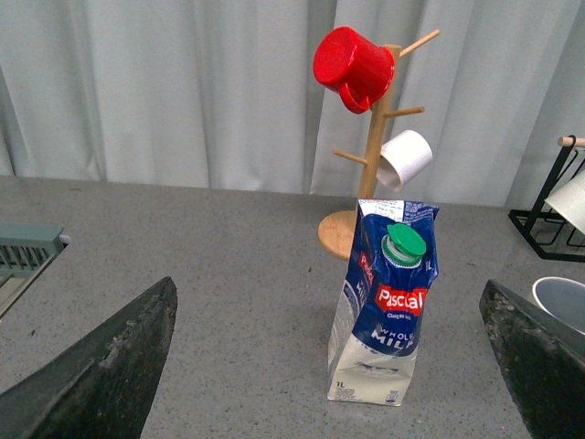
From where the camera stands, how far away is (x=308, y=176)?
703mm

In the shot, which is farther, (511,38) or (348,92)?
(511,38)

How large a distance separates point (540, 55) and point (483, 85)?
8.7 cm

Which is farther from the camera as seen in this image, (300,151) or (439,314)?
(300,151)

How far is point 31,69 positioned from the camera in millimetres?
605

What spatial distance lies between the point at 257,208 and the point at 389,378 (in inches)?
15.73

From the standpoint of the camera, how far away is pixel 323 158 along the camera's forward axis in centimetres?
66.6

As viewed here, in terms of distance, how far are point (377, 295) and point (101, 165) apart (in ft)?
2.103

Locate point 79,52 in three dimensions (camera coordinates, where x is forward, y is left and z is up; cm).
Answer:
(60.0, 35.2, 28.6)

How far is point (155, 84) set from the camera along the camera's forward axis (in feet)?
2.000

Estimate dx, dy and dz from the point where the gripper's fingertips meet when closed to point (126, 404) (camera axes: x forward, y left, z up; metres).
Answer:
(-0.026, 0.045, -0.019)

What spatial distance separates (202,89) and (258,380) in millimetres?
479

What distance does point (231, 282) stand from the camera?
0.499 metres

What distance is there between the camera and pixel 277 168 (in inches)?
27.10

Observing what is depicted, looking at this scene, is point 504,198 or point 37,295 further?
point 504,198

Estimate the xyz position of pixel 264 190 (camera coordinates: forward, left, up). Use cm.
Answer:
(71.8, 5.3, 6.8)

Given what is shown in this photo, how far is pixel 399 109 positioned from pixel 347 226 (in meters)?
0.213

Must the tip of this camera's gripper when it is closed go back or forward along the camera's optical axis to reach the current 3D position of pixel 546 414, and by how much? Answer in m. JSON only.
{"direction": "back", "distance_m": 0.025}

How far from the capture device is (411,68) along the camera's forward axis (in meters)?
0.570

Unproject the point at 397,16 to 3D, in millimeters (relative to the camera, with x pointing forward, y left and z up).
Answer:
(557, -162, 321)

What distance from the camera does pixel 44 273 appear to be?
0.497 meters

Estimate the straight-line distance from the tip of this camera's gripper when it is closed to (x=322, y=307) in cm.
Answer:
37.9

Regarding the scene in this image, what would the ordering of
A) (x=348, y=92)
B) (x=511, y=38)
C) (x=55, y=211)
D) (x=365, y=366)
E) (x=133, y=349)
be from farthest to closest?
(x=55, y=211) → (x=511, y=38) → (x=348, y=92) → (x=365, y=366) → (x=133, y=349)

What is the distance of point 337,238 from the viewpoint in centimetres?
57.9

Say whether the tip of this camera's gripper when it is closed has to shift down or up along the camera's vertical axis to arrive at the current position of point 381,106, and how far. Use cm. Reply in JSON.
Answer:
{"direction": "up", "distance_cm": 17.1}

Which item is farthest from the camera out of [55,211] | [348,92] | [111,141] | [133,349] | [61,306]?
[111,141]

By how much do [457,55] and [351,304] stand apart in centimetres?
44.6
